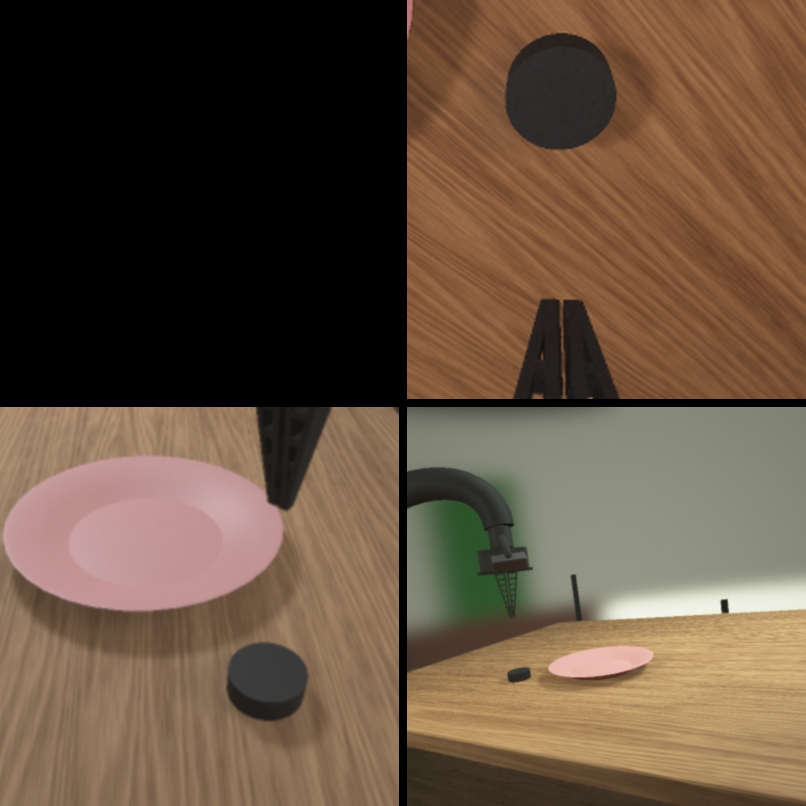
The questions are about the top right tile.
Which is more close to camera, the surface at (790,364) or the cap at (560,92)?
That would be the cap at (560,92).
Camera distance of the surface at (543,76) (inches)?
I'd say 9.2 inches.
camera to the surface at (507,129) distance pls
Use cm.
The camera is 26.8 centimetres from the surface at (507,129).
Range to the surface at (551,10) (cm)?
23.7 centimetres from the camera.
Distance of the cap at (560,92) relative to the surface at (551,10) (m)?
0.037 metres
